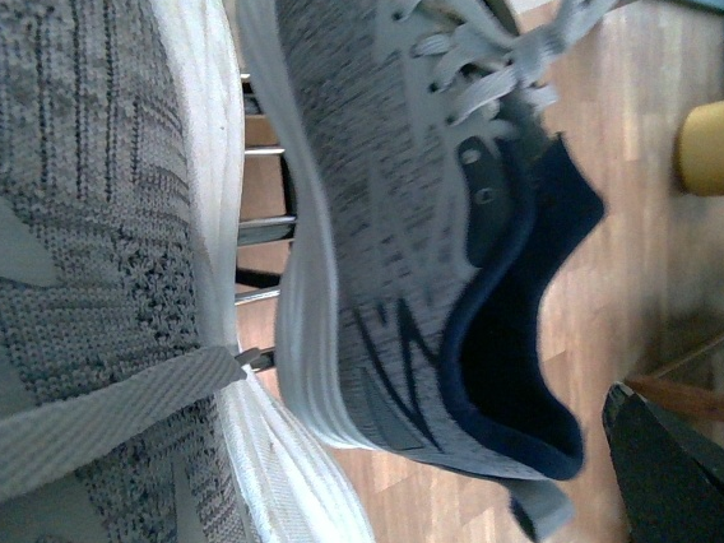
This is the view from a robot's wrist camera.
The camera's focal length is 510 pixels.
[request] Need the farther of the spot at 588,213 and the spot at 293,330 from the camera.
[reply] spot at 293,330
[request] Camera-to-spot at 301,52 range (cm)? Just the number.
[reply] 18.3
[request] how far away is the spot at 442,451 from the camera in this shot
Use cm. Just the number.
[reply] 16.9
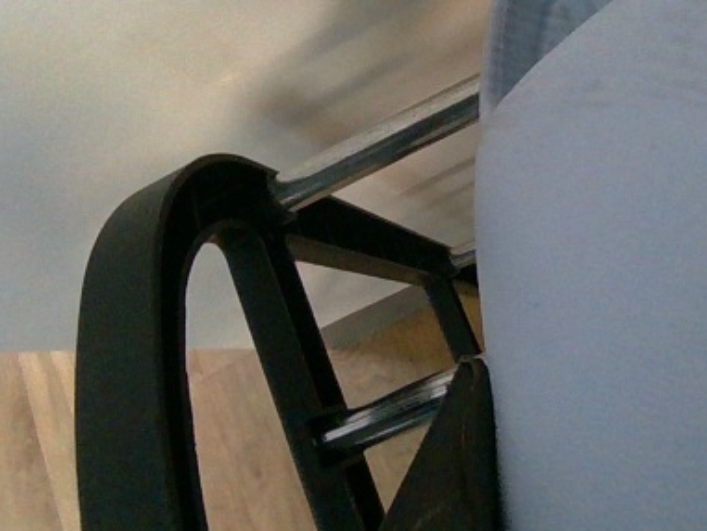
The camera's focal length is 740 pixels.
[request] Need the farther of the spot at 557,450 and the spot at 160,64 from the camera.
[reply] spot at 160,64
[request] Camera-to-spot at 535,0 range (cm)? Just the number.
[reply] 9.8
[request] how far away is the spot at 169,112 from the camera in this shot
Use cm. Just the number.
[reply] 21.4
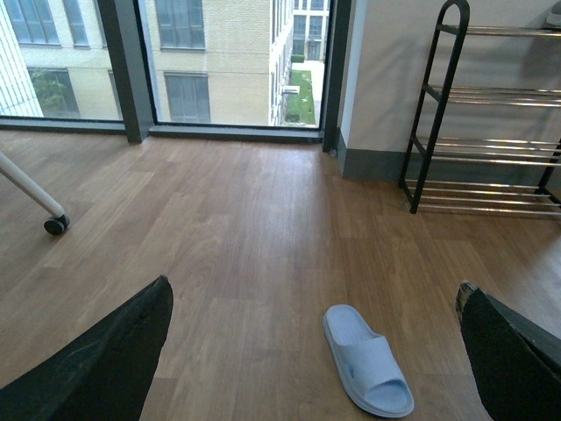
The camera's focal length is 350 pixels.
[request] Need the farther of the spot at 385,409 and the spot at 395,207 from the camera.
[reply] spot at 395,207
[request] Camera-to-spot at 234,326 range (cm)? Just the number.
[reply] 69.4
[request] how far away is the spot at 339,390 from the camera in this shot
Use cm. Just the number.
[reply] 58.6
